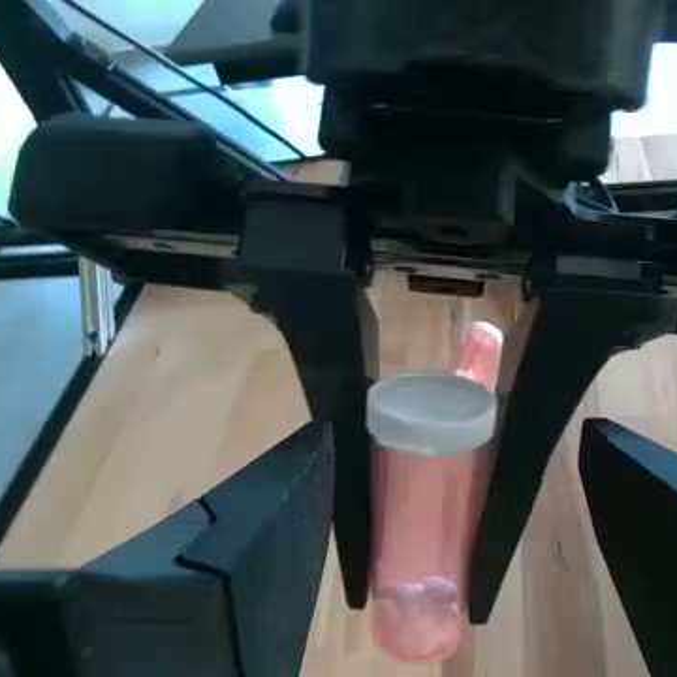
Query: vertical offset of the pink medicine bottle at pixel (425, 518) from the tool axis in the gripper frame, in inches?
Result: For the arm to point straight at the pink medicine bottle at pixel (425, 518), its up/down shift in the gripper's frame is 1.2 inches down.
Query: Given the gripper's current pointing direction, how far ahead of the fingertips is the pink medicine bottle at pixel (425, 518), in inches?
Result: The pink medicine bottle at pixel (425, 518) is 0.8 inches ahead.
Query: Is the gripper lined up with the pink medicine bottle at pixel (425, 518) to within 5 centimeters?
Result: yep
